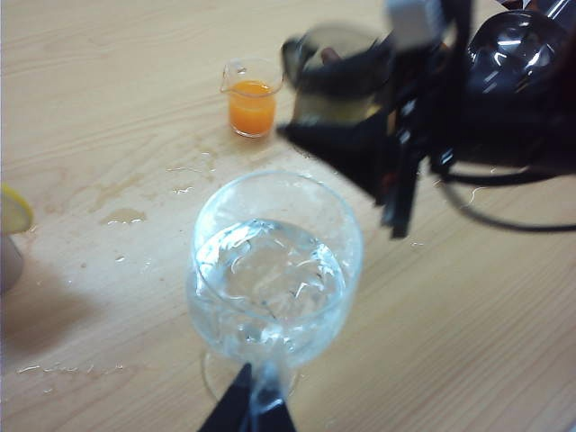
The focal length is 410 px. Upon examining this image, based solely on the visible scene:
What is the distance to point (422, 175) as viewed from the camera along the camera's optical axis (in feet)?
1.475

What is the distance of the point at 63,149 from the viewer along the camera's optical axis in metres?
0.403

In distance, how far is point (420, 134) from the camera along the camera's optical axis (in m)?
0.235

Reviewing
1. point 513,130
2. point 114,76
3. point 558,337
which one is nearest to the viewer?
point 513,130

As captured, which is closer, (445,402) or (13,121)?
(445,402)

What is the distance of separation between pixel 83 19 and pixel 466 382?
1.911ft

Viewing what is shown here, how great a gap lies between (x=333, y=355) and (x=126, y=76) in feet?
1.241

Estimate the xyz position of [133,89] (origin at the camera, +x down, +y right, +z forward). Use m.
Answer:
(-0.143, -0.181, 0.458)

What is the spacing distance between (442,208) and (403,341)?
0.505ft

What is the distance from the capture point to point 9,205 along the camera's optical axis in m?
0.256

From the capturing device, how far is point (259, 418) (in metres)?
0.081

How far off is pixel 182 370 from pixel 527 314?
0.306 m

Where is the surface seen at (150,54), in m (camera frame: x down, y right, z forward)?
(-0.196, -0.174, 0.494)

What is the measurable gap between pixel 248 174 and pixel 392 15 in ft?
0.844

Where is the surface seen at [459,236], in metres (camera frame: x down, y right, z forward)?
(0.019, 0.164, 0.411)

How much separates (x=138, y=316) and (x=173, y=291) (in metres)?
0.033

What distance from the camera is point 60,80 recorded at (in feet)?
1.481

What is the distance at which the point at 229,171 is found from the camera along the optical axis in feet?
1.366

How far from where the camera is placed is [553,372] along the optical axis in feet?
1.145

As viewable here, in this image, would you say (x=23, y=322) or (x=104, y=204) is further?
(x=104, y=204)

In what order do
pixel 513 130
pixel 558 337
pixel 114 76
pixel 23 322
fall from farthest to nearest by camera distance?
pixel 114 76, pixel 558 337, pixel 23 322, pixel 513 130

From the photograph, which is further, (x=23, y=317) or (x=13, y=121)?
(x=13, y=121)

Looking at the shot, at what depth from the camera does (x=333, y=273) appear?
0.364 metres
